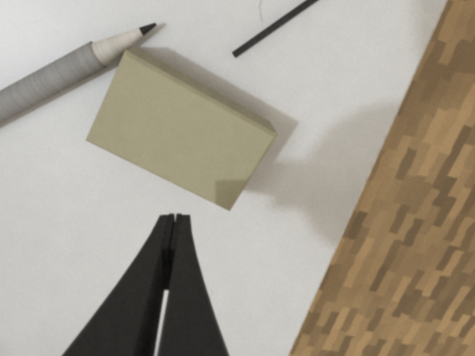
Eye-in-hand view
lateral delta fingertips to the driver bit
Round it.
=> 2in to the right
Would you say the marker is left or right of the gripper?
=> left
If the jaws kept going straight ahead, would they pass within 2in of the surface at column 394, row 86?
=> no
